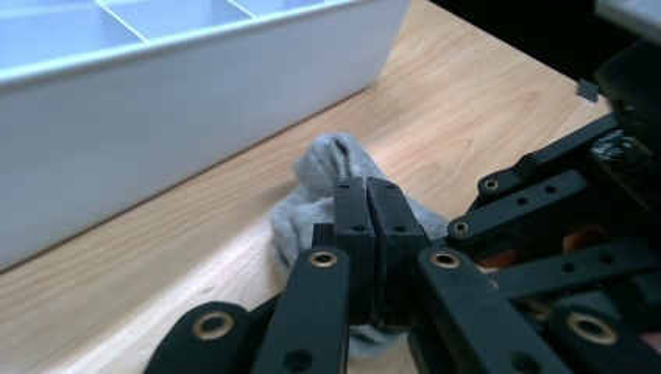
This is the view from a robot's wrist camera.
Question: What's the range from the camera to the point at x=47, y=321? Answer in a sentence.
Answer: Its depth is about 11.9 centimetres.

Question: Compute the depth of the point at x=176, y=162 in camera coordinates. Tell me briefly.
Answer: 15.6 centimetres from the camera.

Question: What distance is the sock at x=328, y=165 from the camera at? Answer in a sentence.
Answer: It's about 14.6 centimetres away.

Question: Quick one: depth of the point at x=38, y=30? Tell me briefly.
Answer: Roughly 15.6 centimetres.

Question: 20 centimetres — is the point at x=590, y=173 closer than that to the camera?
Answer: yes

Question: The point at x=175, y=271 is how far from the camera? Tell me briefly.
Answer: 14.1 centimetres from the camera.

